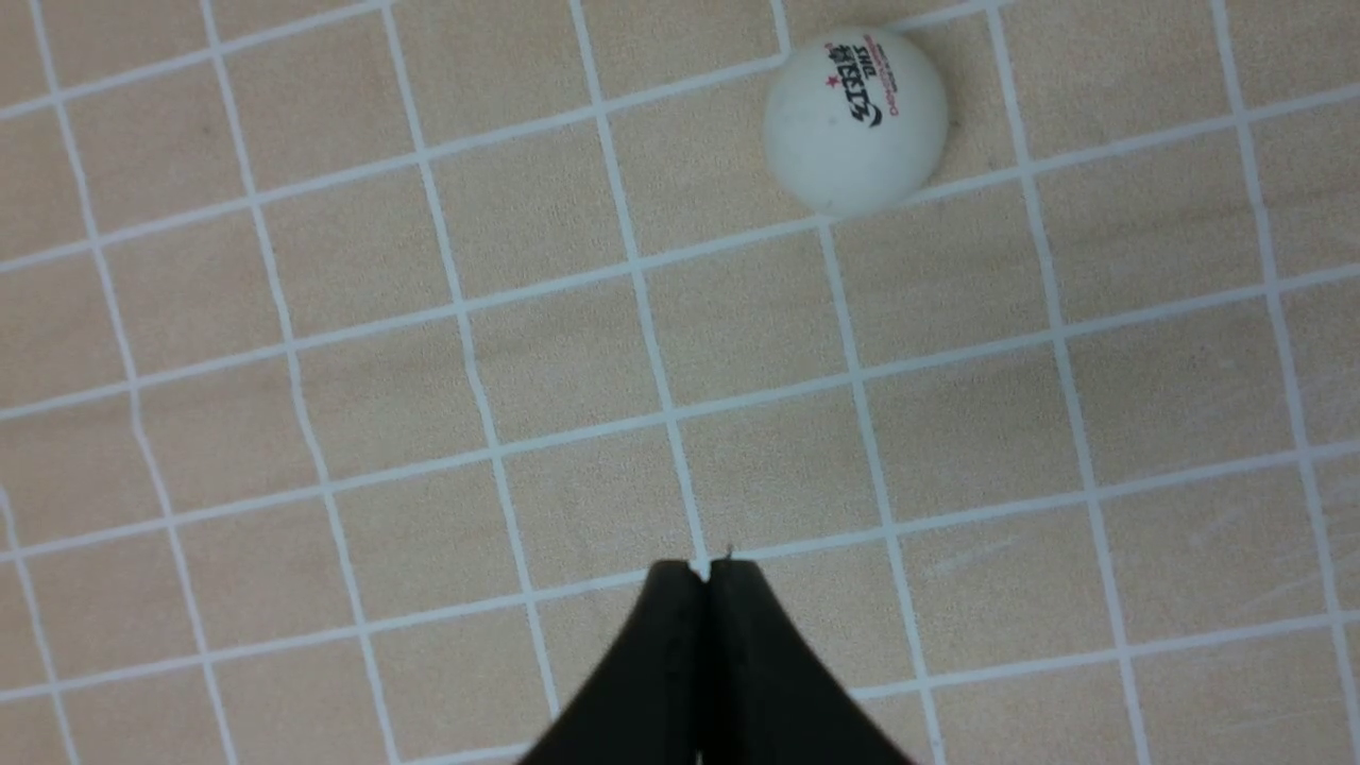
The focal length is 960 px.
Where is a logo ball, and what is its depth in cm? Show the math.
Location: (854, 119)
Edges: (763, 129), (948, 113)
Size in pixels = sqrt((948 - 763)^2 + (129 - 113)^2) = 186 px
Physical size: about 3.8 cm
Depth = focal length * physical size / size in pixels = 960 * 3.8 / 186 = 19.6 cm
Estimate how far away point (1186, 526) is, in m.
0.228
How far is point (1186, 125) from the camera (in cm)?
22.0
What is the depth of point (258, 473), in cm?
25.9
